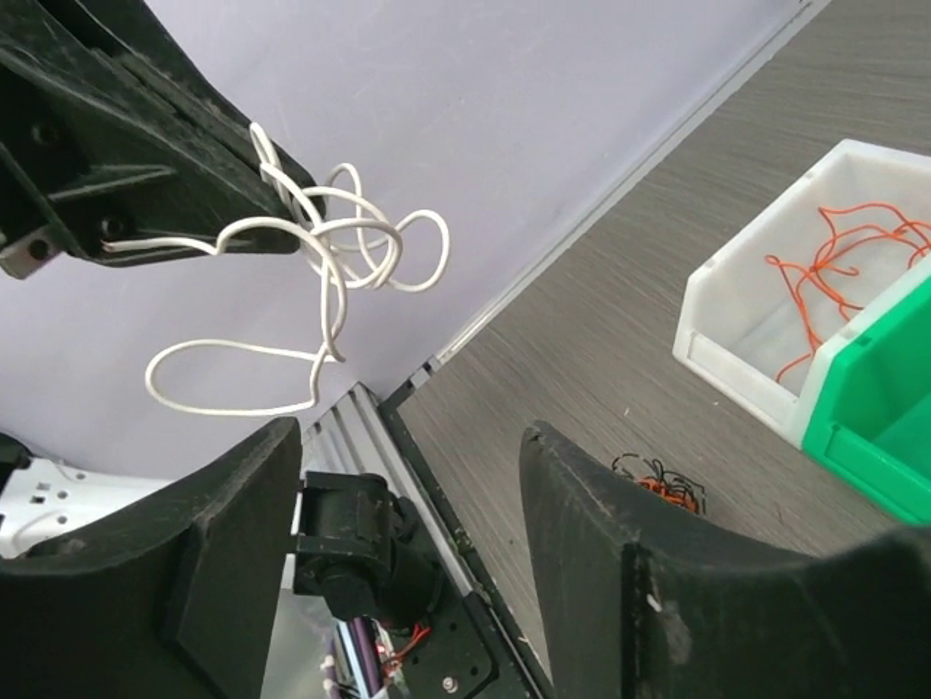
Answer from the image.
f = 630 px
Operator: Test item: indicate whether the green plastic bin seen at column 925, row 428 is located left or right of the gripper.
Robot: right
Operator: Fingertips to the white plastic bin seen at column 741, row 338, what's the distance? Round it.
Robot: 41 centimetres
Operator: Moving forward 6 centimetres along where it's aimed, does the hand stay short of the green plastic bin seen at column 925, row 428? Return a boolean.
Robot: true
